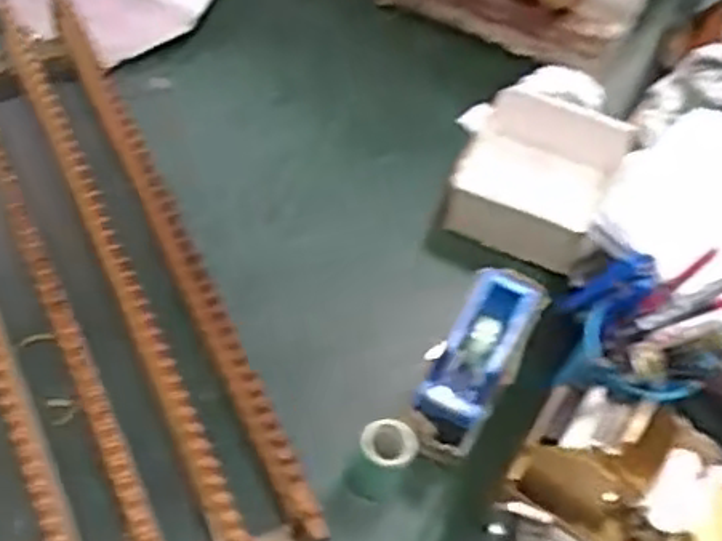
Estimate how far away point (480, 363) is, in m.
0.648
